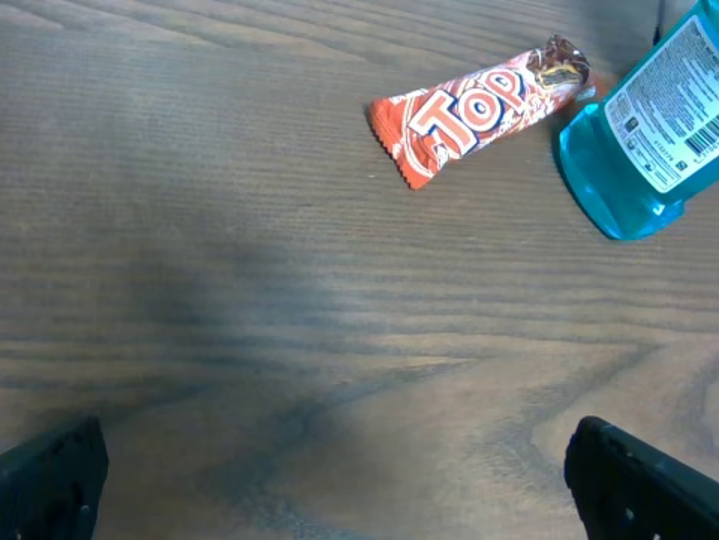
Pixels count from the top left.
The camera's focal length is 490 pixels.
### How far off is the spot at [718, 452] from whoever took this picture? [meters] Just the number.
0.236

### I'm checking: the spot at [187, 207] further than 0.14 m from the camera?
yes

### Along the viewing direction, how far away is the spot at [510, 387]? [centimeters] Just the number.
21.7

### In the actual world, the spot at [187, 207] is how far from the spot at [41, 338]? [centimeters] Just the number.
7.7

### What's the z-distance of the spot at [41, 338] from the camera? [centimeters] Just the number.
16.7

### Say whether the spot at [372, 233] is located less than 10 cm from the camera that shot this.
no

